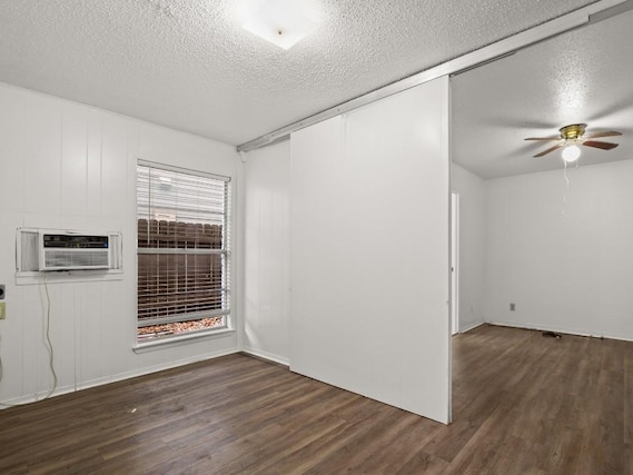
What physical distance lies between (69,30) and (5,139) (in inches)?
52.8

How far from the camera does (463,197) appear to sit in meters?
5.58

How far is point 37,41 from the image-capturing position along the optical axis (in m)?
2.40

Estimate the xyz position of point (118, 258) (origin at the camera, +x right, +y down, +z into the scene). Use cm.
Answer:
(-199, 21, 357)

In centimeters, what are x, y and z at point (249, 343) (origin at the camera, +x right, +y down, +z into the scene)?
(-86, 136, 449)

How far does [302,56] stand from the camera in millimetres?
2495

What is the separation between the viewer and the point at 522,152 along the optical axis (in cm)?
475

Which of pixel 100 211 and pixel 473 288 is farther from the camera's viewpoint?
pixel 473 288

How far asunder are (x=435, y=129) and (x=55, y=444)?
3450mm

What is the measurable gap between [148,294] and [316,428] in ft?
7.93

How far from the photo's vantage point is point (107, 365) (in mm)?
3474

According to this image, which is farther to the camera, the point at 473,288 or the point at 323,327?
the point at 473,288

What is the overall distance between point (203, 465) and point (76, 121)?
317cm

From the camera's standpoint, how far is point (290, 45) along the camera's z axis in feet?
7.43

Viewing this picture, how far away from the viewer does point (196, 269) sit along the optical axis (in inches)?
168

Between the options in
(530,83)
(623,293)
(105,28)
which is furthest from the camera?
(623,293)

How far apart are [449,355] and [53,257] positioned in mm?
3424

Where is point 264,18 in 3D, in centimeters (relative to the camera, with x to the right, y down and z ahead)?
(-30, -129, 204)

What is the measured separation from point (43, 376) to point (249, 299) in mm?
2107

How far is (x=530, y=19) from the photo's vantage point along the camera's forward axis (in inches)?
81.1

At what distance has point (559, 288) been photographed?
5.54 meters

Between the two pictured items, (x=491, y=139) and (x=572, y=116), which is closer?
(x=572, y=116)

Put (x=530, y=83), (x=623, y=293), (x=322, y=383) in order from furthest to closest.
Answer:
1. (x=623, y=293)
2. (x=322, y=383)
3. (x=530, y=83)
